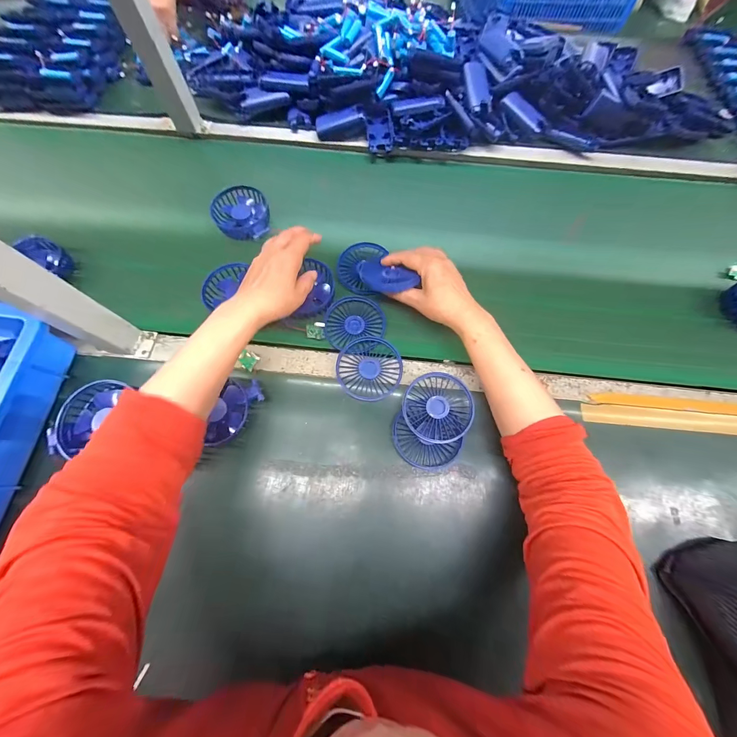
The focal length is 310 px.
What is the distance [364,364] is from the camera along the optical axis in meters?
0.425

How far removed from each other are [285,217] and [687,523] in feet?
2.822

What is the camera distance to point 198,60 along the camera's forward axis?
2.009 ft

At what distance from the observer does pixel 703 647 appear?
321mm

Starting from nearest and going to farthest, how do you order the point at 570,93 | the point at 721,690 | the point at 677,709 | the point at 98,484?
the point at 677,709 < the point at 98,484 < the point at 721,690 < the point at 570,93

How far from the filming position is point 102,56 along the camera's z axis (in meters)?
0.606

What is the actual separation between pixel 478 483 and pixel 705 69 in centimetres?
90.1

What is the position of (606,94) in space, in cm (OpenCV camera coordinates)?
(39.0, -44.9, 51.3)

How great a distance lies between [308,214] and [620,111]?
60.2cm

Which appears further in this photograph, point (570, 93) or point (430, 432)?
point (570, 93)

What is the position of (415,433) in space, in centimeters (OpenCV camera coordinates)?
(5.8, 8.2, 39.2)

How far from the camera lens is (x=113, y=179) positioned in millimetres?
619

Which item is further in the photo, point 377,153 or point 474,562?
point 377,153

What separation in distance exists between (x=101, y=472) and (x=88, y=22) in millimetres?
905

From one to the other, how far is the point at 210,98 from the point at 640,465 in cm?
91.5

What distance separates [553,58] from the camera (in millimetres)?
515

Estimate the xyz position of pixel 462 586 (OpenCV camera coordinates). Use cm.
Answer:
(10.5, 24.4, 35.1)

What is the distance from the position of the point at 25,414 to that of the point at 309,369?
34.3 cm

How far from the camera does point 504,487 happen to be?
1.241 feet

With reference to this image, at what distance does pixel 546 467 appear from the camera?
324 millimetres

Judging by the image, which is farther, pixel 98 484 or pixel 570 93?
pixel 570 93

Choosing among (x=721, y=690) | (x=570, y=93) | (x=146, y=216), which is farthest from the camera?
(x=146, y=216)

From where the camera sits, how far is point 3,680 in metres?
0.155
